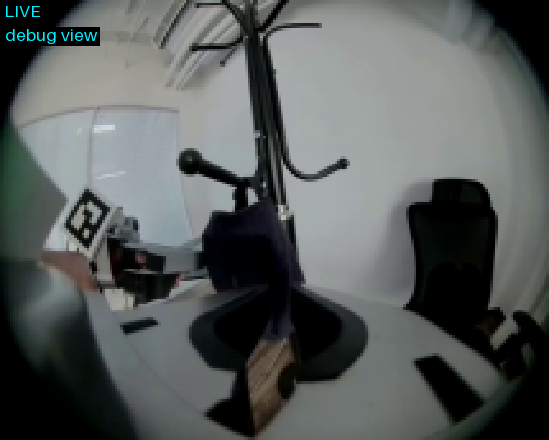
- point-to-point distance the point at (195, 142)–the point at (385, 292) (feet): 8
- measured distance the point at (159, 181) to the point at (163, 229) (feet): 2
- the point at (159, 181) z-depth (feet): 4
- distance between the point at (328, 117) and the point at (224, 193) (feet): 4
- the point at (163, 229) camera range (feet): 4
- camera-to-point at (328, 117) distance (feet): 2
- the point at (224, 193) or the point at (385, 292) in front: point at (385, 292)
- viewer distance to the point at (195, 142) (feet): 5
